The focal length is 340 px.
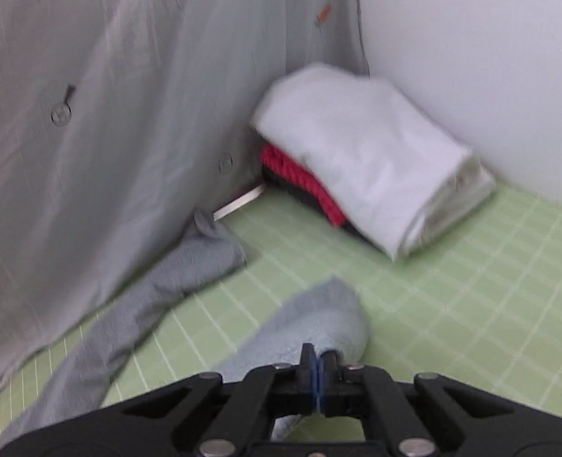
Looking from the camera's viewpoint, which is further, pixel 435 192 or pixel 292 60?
pixel 292 60

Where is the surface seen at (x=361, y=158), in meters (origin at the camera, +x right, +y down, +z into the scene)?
(0.095, -0.086, 0.401)

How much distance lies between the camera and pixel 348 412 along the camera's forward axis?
85mm

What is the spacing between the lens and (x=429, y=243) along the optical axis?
15.64 inches

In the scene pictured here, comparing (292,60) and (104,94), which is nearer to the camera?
(104,94)

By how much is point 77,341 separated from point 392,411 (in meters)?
0.524

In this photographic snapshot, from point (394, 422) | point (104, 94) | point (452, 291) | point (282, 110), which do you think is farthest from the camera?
point (282, 110)

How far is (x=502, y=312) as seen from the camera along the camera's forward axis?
11.25 inches

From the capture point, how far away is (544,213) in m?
0.377

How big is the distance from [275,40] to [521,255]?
18.42 inches

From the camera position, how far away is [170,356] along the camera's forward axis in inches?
14.54

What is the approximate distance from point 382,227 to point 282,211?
0.701 ft

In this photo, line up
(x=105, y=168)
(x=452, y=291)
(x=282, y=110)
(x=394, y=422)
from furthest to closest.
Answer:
(x=282, y=110) > (x=105, y=168) > (x=452, y=291) > (x=394, y=422)

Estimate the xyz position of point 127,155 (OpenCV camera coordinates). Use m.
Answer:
(-0.216, -0.105, 0.438)

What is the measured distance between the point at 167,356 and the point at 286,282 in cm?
17.3

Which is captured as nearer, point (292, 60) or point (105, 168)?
point (105, 168)

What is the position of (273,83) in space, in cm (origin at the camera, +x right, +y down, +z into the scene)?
(-1.7, -23.6, 52.2)

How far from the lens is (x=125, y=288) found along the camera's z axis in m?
0.502

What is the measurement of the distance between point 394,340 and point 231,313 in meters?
0.194

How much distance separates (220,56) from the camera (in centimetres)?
44.4

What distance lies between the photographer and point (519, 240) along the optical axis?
1.164ft

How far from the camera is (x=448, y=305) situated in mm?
316

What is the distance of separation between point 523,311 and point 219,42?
0.509 m
